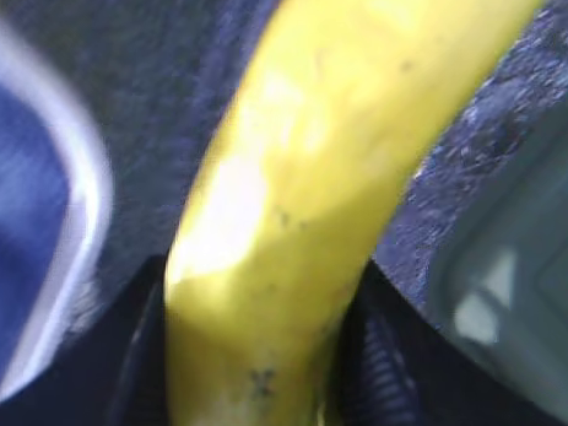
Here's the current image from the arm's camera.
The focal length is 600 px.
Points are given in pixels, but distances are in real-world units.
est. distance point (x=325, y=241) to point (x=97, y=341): 35mm
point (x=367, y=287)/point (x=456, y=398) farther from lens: point (x=367, y=287)
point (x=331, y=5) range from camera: 75mm
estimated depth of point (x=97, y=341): 85mm
